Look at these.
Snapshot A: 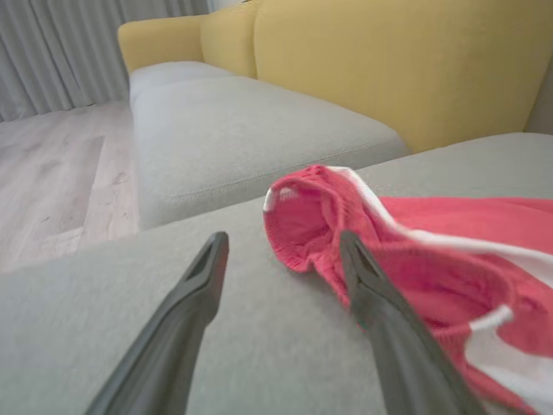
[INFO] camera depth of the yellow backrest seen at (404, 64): 0.619 metres
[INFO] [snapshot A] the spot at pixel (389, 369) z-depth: 0.065 metres
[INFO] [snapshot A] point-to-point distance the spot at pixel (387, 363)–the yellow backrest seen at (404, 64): 0.706 metres
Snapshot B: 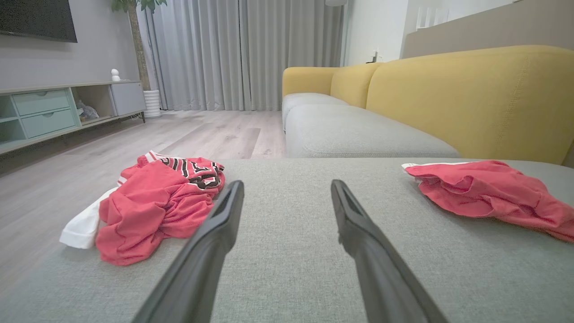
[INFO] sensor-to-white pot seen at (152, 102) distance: 2.956 metres
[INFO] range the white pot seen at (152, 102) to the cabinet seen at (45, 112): 1.558 metres
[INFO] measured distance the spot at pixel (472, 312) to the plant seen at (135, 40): 3.768 metres
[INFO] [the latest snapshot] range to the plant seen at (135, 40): 2.721 metres
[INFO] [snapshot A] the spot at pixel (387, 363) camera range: 0.066 metres
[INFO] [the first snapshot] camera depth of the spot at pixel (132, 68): 2.343 metres
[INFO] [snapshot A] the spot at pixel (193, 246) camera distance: 0.267 metres
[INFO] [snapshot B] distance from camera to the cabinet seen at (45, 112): 1.487 metres
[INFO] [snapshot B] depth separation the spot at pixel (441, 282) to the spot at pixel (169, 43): 3.155 metres
